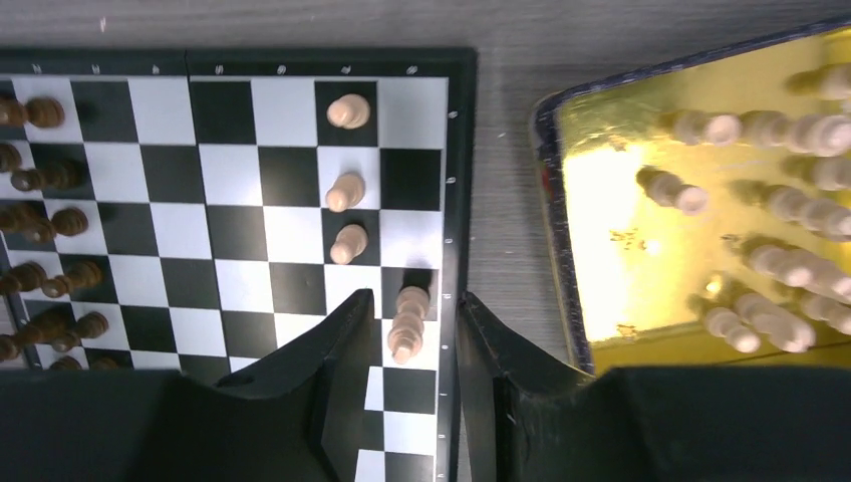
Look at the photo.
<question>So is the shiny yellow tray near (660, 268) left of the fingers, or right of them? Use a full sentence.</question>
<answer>The shiny yellow tray near (660, 268) is positioned to the gripper's right.</answer>
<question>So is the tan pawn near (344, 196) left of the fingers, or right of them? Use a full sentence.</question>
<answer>The tan pawn near (344, 196) is positioned to the gripper's left.</answer>
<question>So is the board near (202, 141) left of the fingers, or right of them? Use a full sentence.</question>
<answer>The board near (202, 141) is positioned to the gripper's left.</answer>
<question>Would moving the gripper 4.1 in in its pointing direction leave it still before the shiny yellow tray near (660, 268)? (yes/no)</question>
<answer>No.</answer>
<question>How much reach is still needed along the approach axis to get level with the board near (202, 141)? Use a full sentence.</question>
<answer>The along-axis distance from the fingertips to the board near (202, 141) works out to 10.3 cm.</answer>
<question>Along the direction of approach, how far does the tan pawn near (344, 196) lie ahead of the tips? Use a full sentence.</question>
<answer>The along-axis distance from the fingertips to the tan pawn near (344, 196) works out to 6.3 cm.</answer>
